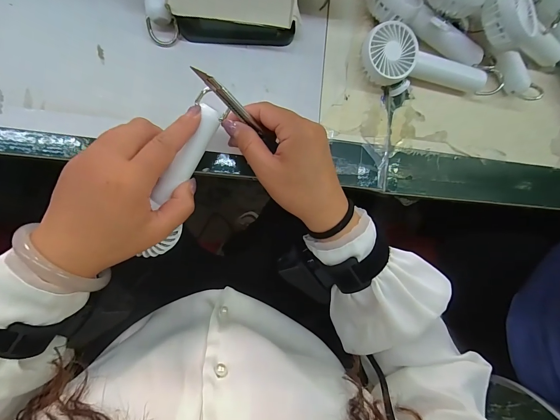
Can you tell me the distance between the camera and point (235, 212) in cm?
107.1

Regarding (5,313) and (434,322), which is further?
(434,322)

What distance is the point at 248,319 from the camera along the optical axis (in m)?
0.300

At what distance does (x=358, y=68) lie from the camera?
0.318m

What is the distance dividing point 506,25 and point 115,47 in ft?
1.244

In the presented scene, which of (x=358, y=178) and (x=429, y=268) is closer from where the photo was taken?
(x=429, y=268)

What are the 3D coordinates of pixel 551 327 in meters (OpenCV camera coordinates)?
(0.382, 0.165, 0.406)

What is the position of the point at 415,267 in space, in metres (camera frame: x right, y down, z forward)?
(0.126, 0.053, 0.268)

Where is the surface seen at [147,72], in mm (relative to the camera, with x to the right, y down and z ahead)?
(-133, -138, 289)

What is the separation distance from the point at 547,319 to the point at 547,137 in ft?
0.838

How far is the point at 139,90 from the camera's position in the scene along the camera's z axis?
289 millimetres

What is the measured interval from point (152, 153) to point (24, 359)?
0.184 meters

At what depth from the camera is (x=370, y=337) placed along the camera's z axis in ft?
0.873

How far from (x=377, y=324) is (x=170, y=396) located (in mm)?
177

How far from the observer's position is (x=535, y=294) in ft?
1.433

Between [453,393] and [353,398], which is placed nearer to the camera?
[353,398]

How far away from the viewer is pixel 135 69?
0.287 metres

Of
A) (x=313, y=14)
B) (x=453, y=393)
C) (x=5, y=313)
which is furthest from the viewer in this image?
(x=313, y=14)

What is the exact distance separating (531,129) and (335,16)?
0.272m

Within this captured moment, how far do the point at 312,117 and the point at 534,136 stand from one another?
27.8cm

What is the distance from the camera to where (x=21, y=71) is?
269 millimetres

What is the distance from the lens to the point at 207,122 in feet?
0.799

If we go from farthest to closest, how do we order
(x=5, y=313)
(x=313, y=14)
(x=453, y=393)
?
(x=313, y=14) > (x=453, y=393) > (x=5, y=313)
